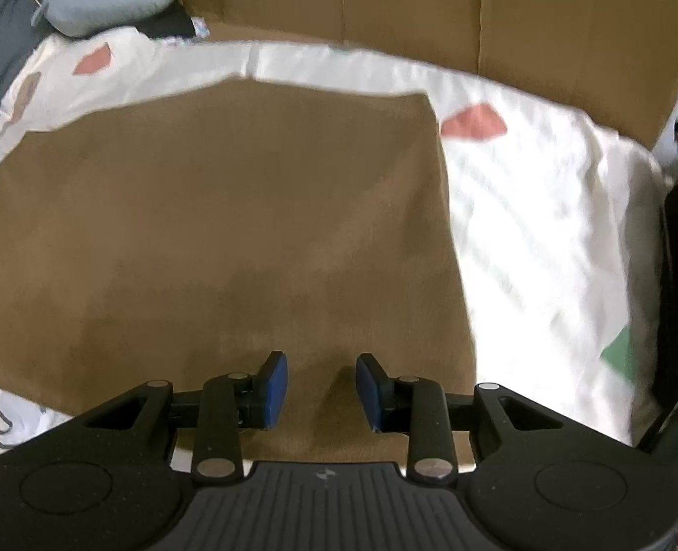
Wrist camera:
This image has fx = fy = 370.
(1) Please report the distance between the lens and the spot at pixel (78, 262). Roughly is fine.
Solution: About 23 centimeters
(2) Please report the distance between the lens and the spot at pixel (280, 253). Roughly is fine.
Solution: About 22 centimeters
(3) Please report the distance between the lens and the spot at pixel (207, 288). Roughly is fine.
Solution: About 21 centimeters
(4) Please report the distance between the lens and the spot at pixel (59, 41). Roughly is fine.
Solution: About 45 centimeters
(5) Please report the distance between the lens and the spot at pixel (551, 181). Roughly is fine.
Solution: About 27 centimeters
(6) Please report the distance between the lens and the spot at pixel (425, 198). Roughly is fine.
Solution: About 23 centimeters
